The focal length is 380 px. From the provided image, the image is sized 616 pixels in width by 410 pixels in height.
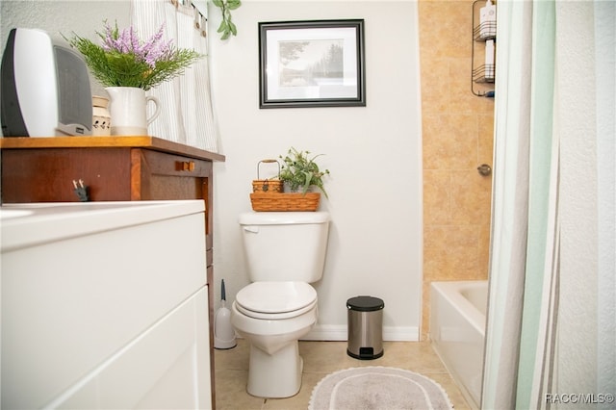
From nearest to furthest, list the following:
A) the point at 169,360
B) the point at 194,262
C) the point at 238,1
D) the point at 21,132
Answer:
the point at 169,360 → the point at 194,262 → the point at 21,132 → the point at 238,1

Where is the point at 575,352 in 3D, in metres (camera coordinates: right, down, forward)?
(0.43, 0.24, 0.61)

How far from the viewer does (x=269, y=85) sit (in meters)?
2.27

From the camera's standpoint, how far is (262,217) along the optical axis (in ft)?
6.57

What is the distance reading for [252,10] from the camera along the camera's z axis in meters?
2.26

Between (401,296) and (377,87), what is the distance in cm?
128

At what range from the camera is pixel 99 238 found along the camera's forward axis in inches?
16.5

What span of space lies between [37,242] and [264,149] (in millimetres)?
2006

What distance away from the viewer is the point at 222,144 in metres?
2.31

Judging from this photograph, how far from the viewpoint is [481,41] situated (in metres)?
2.22

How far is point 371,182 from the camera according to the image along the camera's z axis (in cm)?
228

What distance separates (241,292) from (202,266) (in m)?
1.02

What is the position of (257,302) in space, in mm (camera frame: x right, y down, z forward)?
(-220, 425, 1642)

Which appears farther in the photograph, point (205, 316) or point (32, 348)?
point (205, 316)

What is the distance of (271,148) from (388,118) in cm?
72

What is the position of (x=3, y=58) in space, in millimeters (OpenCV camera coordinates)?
(-744, -359, 922)

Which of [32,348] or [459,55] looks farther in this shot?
[459,55]

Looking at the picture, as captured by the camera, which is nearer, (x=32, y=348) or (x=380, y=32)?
(x=32, y=348)

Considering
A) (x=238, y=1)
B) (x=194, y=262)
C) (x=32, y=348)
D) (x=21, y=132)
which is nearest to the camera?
(x=32, y=348)

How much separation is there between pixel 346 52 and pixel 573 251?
1915 millimetres

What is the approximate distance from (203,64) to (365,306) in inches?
64.1

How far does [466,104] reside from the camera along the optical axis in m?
2.22

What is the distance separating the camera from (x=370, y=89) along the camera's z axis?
7.41 feet
